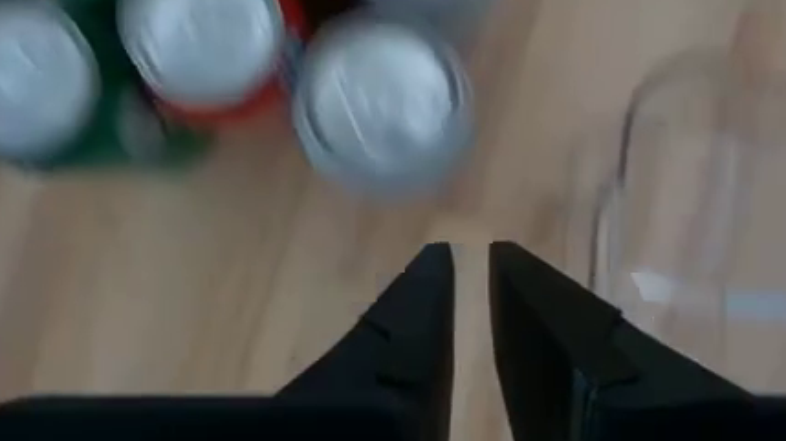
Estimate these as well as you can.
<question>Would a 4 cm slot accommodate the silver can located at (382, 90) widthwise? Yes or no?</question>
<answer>no</answer>
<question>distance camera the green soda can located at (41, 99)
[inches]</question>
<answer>7.7 in</answer>
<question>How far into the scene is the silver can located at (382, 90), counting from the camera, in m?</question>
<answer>0.197 m</answer>
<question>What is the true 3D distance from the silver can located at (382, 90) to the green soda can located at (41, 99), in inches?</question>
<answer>4.5 in</answer>
